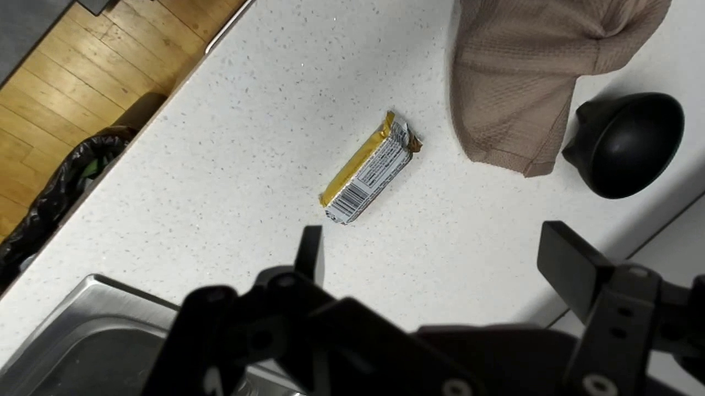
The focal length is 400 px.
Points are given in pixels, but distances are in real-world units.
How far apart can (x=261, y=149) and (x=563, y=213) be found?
0.405 meters

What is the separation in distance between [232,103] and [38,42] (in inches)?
7.23

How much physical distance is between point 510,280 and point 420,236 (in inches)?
7.07

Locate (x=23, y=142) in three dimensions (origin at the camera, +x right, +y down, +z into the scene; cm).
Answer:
(-90.7, -13.9, 109.8)

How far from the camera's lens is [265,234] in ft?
1.384

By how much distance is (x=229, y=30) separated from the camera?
0.328m

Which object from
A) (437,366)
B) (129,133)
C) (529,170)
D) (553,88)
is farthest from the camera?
(129,133)

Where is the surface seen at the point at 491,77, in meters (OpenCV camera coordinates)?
(0.135, -0.116, 0.400)

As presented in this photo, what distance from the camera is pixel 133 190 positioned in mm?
363

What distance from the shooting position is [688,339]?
0.104 metres

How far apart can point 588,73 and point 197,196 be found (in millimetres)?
374

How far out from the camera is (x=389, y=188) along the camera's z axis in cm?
44.1

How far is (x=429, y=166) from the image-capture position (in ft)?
1.452

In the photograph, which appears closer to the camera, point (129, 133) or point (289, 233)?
point (289, 233)

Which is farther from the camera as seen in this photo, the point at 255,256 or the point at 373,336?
the point at 255,256

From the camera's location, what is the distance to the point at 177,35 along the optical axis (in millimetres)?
1089

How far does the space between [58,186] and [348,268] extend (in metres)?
0.560

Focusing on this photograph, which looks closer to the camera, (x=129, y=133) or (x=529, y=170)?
(x=529, y=170)

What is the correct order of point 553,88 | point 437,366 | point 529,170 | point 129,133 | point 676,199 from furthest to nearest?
point 129,133 → point 676,199 → point 529,170 → point 553,88 → point 437,366

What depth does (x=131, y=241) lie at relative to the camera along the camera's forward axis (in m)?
0.384

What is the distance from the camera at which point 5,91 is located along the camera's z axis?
103.3cm

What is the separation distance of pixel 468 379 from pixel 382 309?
1.531ft

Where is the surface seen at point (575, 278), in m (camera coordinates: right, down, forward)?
(0.072, 0.028, 0.132)
